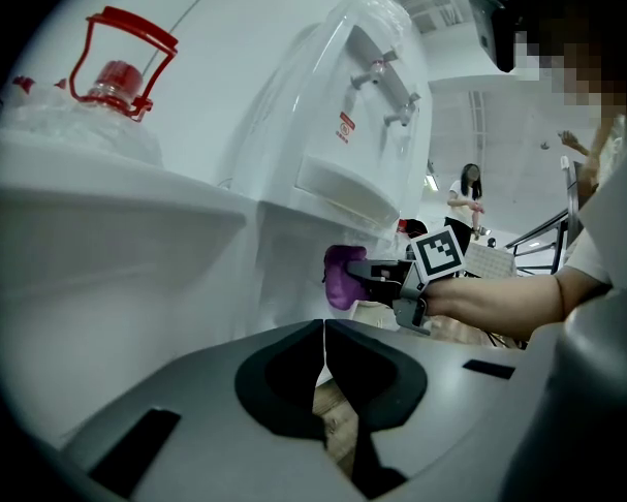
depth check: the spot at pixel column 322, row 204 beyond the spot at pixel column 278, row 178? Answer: yes
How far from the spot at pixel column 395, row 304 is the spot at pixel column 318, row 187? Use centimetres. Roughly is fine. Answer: That's roughly 21 cm.
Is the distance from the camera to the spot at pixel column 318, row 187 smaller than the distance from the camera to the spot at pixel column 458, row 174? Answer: yes
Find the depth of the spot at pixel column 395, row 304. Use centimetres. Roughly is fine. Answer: 22 cm from the camera.
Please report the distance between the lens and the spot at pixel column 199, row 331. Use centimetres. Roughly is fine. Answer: That's 13 cm.
